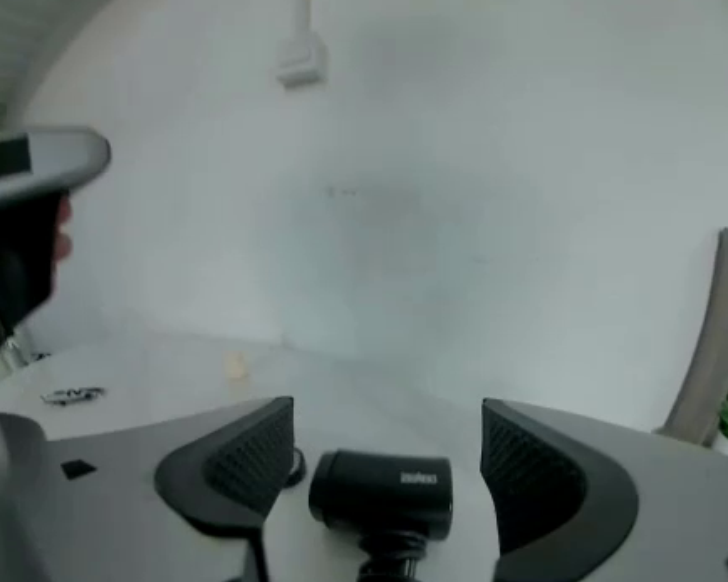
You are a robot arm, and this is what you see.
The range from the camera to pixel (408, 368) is 0.512 m.
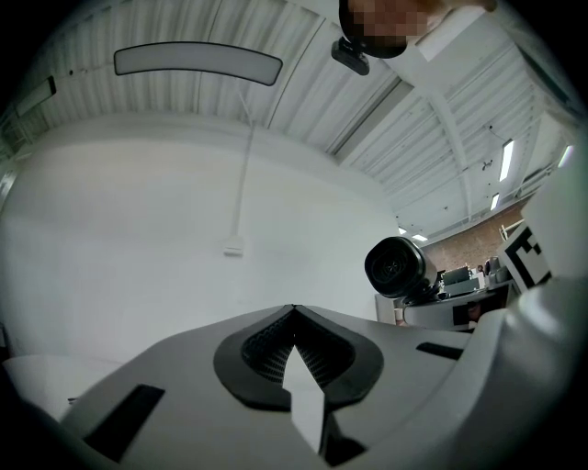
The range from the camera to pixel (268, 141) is 1.109 m.
